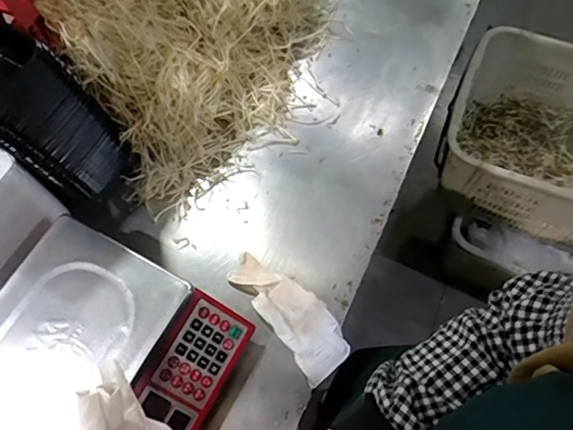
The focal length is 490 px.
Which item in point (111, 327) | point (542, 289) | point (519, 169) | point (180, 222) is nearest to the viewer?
point (542, 289)

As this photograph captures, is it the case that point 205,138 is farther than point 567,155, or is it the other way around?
point 567,155

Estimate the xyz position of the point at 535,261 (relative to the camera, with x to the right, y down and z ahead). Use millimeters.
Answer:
(688, 128, 1357)

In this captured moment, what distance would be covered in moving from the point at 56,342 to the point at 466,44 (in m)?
2.14

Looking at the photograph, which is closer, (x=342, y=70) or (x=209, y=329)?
(x=209, y=329)

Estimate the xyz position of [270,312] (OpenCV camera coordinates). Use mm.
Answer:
(-23, 141, 709)

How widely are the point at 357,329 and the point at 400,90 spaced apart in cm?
89.4

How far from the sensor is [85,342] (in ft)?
2.01

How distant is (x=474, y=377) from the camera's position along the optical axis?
0.38 m

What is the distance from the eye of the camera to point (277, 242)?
774 mm

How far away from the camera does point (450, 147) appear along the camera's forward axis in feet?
3.75

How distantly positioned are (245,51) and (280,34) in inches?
3.96

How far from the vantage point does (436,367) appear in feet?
1.29

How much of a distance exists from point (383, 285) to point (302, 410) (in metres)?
0.99

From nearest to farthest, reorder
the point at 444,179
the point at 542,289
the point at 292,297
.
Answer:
1. the point at 542,289
2. the point at 292,297
3. the point at 444,179

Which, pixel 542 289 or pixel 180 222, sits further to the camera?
pixel 180 222

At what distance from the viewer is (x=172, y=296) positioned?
0.63 metres

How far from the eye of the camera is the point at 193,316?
65.3 cm

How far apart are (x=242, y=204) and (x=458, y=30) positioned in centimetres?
56.4

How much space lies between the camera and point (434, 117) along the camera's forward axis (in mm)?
1930

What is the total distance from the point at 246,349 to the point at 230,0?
22.76 inches

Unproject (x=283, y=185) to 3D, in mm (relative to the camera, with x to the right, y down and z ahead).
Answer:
(-6, -50, 819)

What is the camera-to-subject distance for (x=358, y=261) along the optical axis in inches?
30.35
